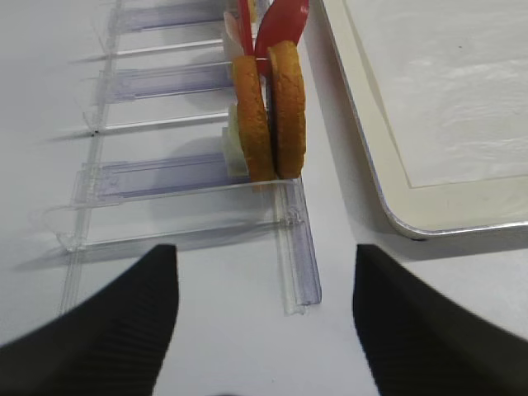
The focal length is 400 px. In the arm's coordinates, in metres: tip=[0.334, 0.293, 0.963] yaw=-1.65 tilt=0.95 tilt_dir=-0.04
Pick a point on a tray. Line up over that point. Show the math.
Tray: at (488, 205)
Where the gripper would land: (277, 363)
Error right in the picture: about 0.162 m
Error up in the picture: about 0.108 m
Picture right, in the arm's axes = (cos(yaw), sin(yaw)) = (cos(-1.65), sin(-1.65)) = (-0.079, -0.997)
Picture up, in the arm's axes = (-sin(yaw), cos(yaw)) = (0.997, -0.079)
Move = error right * picture right + error up * picture up = 0.162 * (-0.079, -0.997) + 0.108 * (0.997, -0.079) = (0.095, -0.170) m
Goal = tip + move = (0.334, 0.293) + (0.095, -0.170) = (0.429, 0.123) m
Distance to move = sqrt(0.095^2 + (-0.170)^2) = 0.195 m
Lined up before moving (within 0.02 m)? 0.195 >= 0.02, so no
